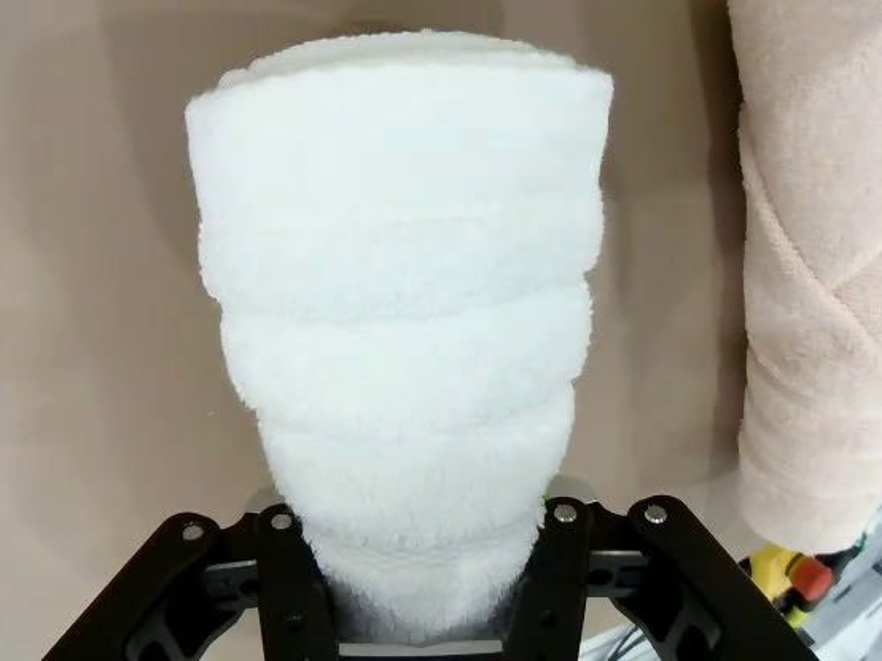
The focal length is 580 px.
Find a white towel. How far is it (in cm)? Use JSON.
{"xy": [403, 328], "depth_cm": 7.8}
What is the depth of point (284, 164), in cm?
7.2
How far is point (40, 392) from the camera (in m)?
0.151
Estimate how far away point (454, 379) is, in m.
0.080
